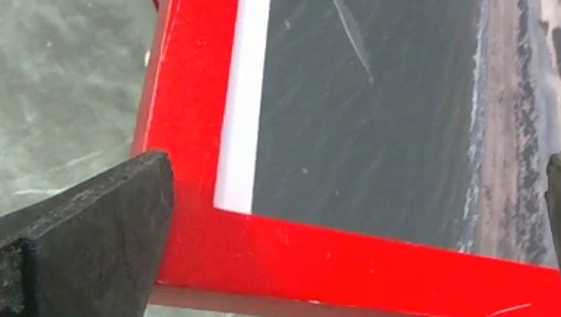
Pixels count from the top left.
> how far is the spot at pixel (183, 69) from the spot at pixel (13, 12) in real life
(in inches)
about 11.3 inches
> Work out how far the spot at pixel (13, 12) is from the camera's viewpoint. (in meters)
about 0.421 meters
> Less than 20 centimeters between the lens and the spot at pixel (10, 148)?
no
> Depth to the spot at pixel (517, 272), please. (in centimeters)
about 19.7 centimeters
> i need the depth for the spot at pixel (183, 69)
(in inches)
about 7.1 inches
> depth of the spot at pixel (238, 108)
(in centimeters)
about 18.4 centimeters
